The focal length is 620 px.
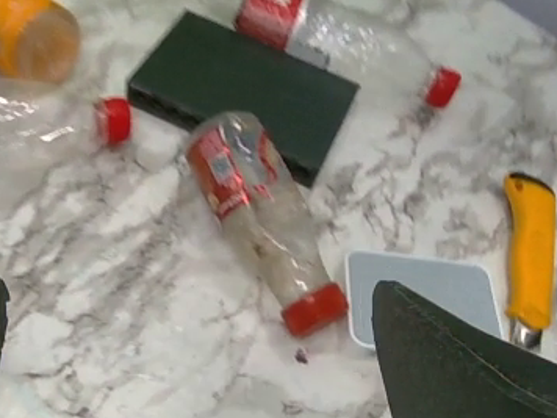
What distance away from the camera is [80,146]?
41.6 cm

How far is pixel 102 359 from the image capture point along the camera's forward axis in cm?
35.5

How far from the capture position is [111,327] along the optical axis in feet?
1.203

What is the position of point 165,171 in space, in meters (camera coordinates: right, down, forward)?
(-0.083, -0.027, 0.441)

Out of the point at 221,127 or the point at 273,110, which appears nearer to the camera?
the point at 221,127

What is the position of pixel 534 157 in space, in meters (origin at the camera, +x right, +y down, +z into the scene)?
(0.214, -0.043, 0.539)

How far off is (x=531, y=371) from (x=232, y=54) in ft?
1.408

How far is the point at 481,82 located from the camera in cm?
57.9

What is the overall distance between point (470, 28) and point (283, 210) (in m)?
0.341

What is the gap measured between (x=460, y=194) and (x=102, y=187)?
27.5 cm

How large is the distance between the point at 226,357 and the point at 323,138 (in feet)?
0.590

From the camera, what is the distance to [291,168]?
453mm

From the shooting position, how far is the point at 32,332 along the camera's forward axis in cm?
35.3

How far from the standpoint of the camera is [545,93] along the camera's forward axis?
0.590 m

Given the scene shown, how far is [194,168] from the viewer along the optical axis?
40.2 cm

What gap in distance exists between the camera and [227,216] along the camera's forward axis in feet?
1.260

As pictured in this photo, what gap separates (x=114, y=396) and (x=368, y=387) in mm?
155

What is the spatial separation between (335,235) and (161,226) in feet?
0.407

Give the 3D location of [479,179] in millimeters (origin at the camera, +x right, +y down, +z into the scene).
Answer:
(160, -24, 510)

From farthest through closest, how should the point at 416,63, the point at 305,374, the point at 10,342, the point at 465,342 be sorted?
the point at 416,63
the point at 305,374
the point at 10,342
the point at 465,342

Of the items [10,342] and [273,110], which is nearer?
[10,342]

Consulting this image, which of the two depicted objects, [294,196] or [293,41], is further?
[293,41]

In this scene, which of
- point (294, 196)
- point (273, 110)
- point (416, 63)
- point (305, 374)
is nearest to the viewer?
point (305, 374)
